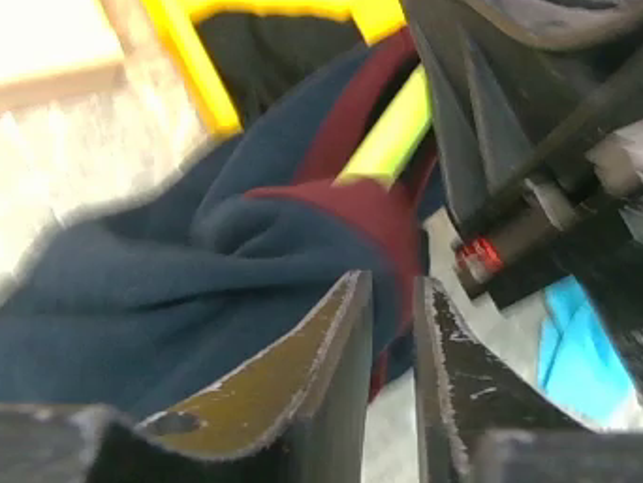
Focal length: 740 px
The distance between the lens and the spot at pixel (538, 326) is twenty-three inches.
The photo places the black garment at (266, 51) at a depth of twenty-one inches.
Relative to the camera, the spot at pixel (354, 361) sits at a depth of five inches.
